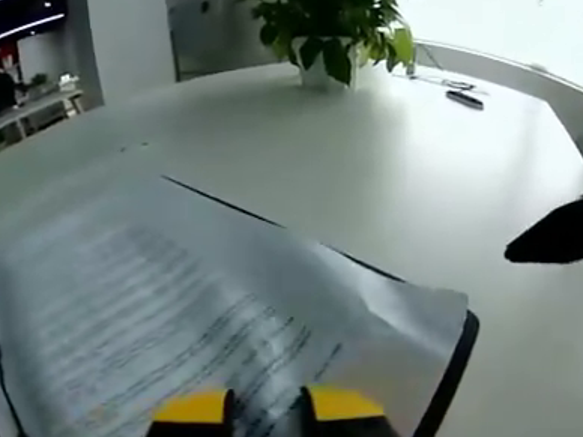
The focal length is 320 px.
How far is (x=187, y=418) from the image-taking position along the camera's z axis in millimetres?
75

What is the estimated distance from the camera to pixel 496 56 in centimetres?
154.1

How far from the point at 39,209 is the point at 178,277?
0.804 feet

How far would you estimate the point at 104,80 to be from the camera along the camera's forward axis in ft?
6.882

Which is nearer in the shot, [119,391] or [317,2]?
[119,391]

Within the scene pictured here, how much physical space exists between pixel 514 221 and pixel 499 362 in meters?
0.160

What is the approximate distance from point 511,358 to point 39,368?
249 millimetres

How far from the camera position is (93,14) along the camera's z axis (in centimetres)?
175.7

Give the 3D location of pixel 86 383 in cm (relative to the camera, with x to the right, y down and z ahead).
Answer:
(-9.4, 7.5, 10.9)

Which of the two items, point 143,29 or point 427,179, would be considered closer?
point 427,179

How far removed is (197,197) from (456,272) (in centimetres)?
21.0

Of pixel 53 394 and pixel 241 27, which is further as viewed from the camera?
pixel 241 27

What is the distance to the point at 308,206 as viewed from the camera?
0.253 metres

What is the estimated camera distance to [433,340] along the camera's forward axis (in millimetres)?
129

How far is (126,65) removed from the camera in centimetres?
220.8

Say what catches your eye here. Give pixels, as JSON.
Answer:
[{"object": "potted plant", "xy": [334, 11]}]

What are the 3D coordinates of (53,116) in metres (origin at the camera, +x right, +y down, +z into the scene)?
(-2.820, -1.317, 2.888)

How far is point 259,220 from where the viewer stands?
0.749 feet
